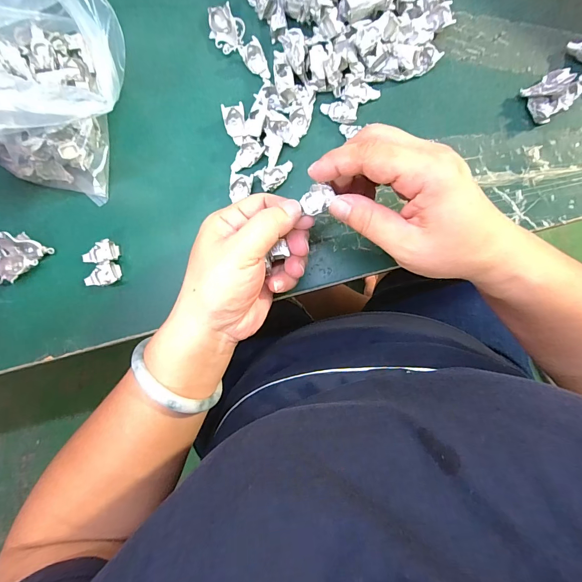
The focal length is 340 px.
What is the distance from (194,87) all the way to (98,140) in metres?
0.10

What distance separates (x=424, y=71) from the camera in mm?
278

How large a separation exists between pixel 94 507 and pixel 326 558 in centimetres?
17.3

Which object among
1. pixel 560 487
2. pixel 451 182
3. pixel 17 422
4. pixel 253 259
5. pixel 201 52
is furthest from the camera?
pixel 17 422

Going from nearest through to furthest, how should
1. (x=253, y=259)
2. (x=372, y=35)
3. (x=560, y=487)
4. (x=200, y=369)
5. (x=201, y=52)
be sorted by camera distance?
1. (x=560, y=487)
2. (x=253, y=259)
3. (x=200, y=369)
4. (x=372, y=35)
5. (x=201, y=52)

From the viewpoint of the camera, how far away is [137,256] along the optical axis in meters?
0.29

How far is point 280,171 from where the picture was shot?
27.9 centimetres

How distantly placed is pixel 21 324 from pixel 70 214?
10.3 centimetres

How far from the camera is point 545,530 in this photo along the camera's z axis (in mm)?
130

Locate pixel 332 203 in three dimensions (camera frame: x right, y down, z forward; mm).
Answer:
(26, -55, 212)

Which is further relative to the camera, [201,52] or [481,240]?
[201,52]

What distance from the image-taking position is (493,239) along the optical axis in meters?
0.19

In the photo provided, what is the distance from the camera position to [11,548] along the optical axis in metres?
0.22

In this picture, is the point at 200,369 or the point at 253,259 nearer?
the point at 253,259

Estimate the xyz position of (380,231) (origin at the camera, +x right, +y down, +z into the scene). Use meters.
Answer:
(0.053, -0.036, 0.200)

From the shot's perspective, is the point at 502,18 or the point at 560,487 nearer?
the point at 560,487

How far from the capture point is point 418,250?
0.631 feet

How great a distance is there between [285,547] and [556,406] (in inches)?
5.69

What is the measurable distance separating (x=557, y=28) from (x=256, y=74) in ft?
0.82

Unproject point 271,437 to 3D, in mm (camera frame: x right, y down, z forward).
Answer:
(-11, 77, 184)

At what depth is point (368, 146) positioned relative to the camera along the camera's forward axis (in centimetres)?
18.7

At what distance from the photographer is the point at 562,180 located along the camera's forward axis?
27.0 centimetres

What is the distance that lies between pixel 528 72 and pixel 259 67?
0.722ft
